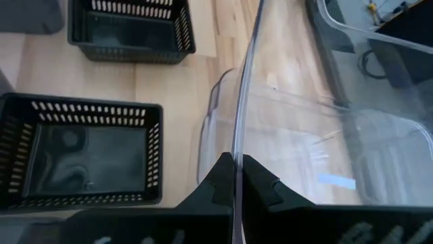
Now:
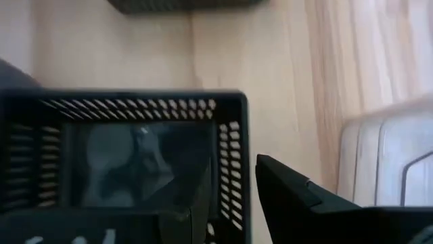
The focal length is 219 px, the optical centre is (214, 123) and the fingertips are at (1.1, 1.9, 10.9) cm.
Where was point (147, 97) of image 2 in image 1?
[103, 105]
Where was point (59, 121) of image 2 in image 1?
[36, 121]
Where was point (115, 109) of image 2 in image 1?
[79, 113]
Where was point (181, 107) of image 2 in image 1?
[123, 114]
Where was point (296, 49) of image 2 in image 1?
[200, 90]
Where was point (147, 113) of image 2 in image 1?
[100, 118]
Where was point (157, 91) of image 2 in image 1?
[111, 101]
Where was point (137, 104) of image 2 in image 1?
[95, 109]
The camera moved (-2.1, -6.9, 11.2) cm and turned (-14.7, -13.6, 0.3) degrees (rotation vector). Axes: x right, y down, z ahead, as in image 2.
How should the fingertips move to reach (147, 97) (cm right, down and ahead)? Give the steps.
In image 1: (103, 105)
Lens distortion: small
Without the rotation = (103, 105) rotated by (14.7, 13.6, -0.3) degrees = (158, 50)
Shift in y = 50 - 97 = -47 px
Pixels from centre = 50 - 123 = -73 px
Depth = (focal length * move down - pixels from centre * move ahead) / shift = (219 * (-6.9) - (-73) * 11.2) / (-47) = (-1511.1 - (-817.6)) / (-47) = -693.5 / (-47) = 14.8 cm
Right of the camera = (x - centre x) * depth / focal length = (147 - 214) * 14.8 / 219 = -4.5 cm
Down from the camera = (y - centre y) * depth / focal length = (97 - 123) * 14.8 / 219 = -1.8 cm
Offset = (right, down, depth) - fingertips = (-4.5, -1.8, 14.8) - (1.1, 1.9, 10.9) = (-5.6, -3.7, 3.9) cm
Is that point where the fingertips would close? no
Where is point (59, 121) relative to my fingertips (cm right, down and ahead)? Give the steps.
In image 1: (36, 121)
Lens distortion: small
Without the rotation = (36, 121) rotated by (14.7, 13.6, -0.3) degrees = (105, 68)
Shift in y = 68 - 121 = -53 px
Pixels from centre = 68 - 123 = -55 px
Depth = (focal length * move down - pixels from centre * move ahead) / shift = (219 * (-6.9) - (-55) * 11.2) / (-53) = (-1511.1 - (-616)) / (-53) = -895.1 / (-53) = 16.9 cm
Right of the camera = (x - centre x) * depth / focal length = (59 - 214) * 16.9 / 219 = -12.0 cm
Down from the camera = (y - centre y) * depth / focal length = (121 - 123) * 16.9 / 219 = -0.2 cm
Offset = (right, down, depth) - fingertips = (-12.0, -0.2, 16.9) - (1.1, 1.9, 10.9) = (-13.1, -2.1, 6.0) cm
Is that point where the fingertips would close? no
